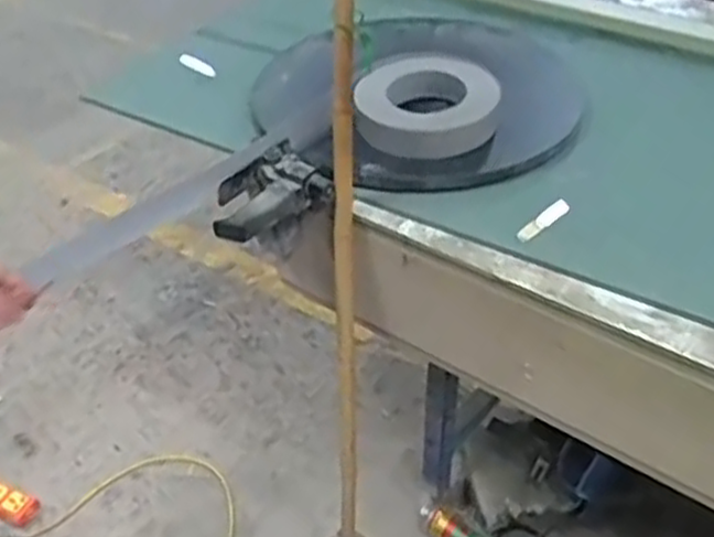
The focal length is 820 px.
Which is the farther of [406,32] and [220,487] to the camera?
[220,487]

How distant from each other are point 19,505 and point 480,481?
885 mm

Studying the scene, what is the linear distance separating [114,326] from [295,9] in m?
0.96

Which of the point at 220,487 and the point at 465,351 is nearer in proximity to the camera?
the point at 465,351

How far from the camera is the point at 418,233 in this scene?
1010 mm

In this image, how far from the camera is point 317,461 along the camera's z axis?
164.9cm

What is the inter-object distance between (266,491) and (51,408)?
548 millimetres

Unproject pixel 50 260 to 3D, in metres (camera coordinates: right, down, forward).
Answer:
(-0.849, -0.021, 2.237)

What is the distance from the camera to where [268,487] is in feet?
5.17

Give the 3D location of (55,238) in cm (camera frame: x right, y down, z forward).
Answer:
(-84.7, -8.4, 227.4)

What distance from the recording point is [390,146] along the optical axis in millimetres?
1106

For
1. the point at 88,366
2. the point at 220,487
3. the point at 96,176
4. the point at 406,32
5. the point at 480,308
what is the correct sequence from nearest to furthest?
the point at 480,308
the point at 406,32
the point at 220,487
the point at 88,366
the point at 96,176

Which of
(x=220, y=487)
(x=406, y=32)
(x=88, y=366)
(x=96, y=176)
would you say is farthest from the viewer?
(x=96, y=176)

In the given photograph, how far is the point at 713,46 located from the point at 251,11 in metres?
0.79

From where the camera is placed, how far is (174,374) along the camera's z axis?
184.6 cm

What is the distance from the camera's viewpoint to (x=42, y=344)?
6.339 feet

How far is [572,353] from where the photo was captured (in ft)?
3.04

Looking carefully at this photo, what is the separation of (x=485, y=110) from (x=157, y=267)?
1.23 metres

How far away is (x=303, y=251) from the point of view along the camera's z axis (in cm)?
114.8

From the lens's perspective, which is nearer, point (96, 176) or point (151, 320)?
point (151, 320)

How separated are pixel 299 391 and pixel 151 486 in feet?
1.26

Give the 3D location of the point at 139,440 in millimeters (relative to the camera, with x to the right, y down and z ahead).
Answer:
(-462, 365, 1724)

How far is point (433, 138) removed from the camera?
3.554 ft
